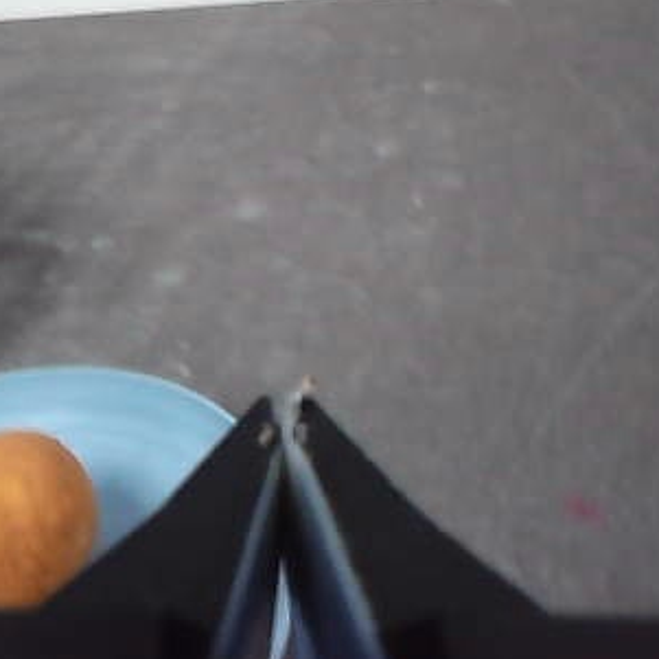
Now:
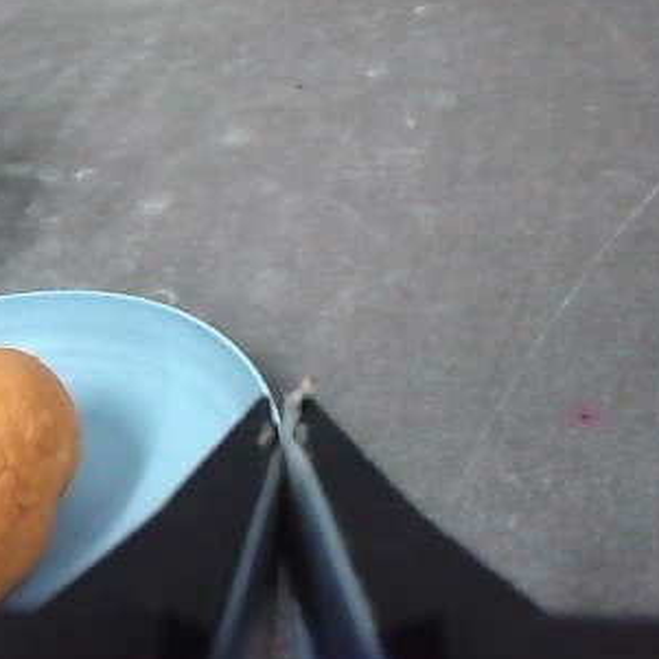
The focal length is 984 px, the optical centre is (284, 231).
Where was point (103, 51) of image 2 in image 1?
[121, 117]
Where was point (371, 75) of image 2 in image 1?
[381, 152]
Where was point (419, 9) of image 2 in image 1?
[428, 86]
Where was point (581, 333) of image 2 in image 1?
[580, 426]
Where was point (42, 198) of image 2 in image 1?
[60, 266]
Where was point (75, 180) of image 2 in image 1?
[92, 249]
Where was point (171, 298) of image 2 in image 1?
[185, 375]
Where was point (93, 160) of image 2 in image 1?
[109, 229]
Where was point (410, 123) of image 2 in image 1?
[418, 203]
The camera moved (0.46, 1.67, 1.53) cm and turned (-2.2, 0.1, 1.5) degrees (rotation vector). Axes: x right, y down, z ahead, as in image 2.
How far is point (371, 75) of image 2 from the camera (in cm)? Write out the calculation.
Same point in image 1: (381, 152)
Lens distortion: small
With the camera's turn undone = (381, 152) rotated by (2.2, -0.1, -1.5) degrees = (377, 111)
Parallax in y = 111 - 75 = 36 px
Pixels from centre = 111 - 231 = -120 px
Depth = (focal length · move down - pixels from centre · move ahead) / parallax = (984 · 1.67 - (-120) · 1.53) / 36 = (1643.28 - (-183.6)) / 36 = 1826.88 / 36 = 50.7 cm
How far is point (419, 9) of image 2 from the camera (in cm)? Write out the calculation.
Same point in image 1: (428, 86)
Lens distortion: small
With the camera's turn undone = (428, 86) rotated by (2.2, -0.1, -1.5) degrees = (423, 43)
Parallax in y = 43 - 9 = 34 px
Pixels from centre = 43 - 231 = -188 px
Depth = (focal length · move down - pixels from centre · move ahead) / parallax = (984 · 1.67 - (-188) · 1.53) / 34 = (1643.28 - (-287.64)) / 34 = 1930.92 / 34 = 56.8 cm
